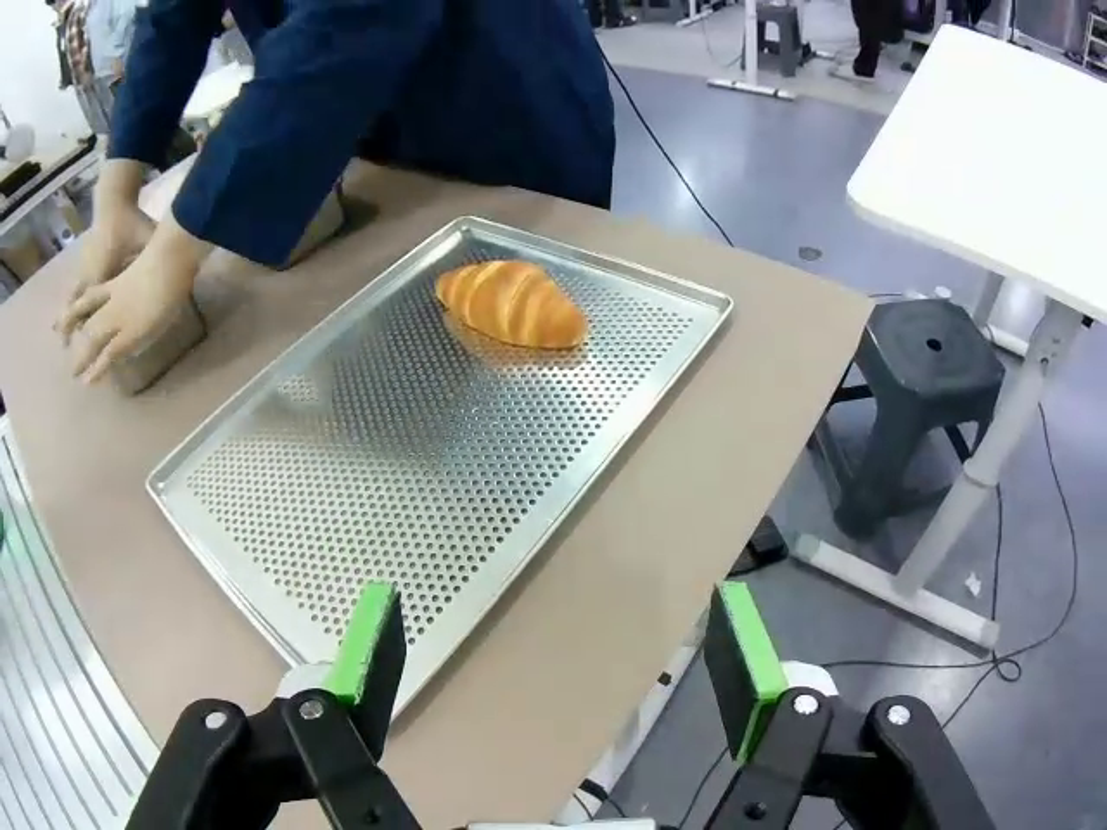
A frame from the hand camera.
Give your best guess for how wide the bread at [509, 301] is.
6.5 centimeters

